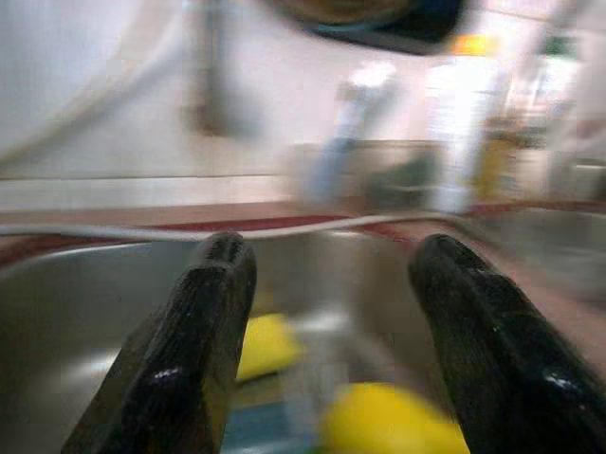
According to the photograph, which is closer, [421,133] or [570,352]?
[570,352]

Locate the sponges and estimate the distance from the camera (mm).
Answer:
(270,341), 440 mm

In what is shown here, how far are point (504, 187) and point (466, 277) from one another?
62.9cm

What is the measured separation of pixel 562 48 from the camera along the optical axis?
1.776ft

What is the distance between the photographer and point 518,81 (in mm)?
588

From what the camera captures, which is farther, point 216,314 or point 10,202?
point 10,202

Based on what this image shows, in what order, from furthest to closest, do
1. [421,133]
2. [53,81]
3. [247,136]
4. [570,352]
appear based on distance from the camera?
[421,133] > [247,136] > [53,81] > [570,352]

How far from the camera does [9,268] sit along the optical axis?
320 millimetres

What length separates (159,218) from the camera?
1.401 ft

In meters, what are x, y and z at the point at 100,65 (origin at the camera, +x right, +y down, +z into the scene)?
(-0.203, -0.162, 0.383)

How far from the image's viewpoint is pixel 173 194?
1.509 feet

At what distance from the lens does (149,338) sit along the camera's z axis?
62mm

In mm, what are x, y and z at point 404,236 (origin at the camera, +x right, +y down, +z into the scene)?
(116, 11, 435)

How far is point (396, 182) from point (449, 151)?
0.102 meters

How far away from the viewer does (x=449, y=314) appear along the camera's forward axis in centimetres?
8.3

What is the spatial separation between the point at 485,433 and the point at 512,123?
0.626 metres

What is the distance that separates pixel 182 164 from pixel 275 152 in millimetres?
115

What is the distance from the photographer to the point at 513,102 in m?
0.591
